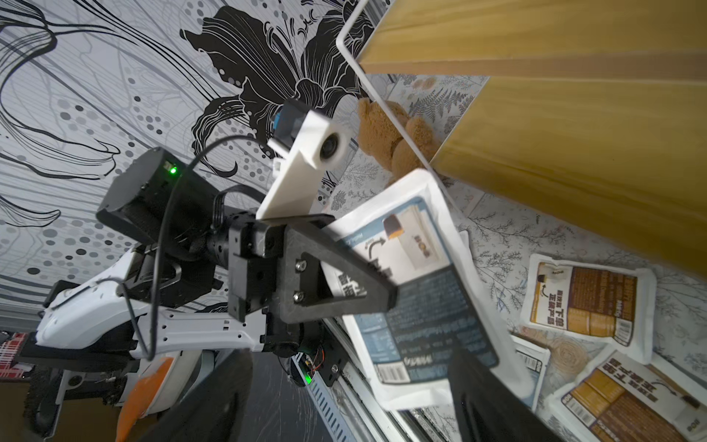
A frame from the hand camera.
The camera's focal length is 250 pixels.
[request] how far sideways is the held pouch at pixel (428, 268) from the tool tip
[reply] 4.4 centimetres right.
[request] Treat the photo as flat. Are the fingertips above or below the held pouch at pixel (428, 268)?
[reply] Below.
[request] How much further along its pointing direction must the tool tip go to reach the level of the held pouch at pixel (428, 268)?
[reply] Approximately 5.2 centimetres.
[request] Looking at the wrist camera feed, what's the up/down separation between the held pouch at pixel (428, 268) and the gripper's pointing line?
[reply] 0.3 centimetres up.
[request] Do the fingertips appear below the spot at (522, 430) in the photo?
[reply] No.
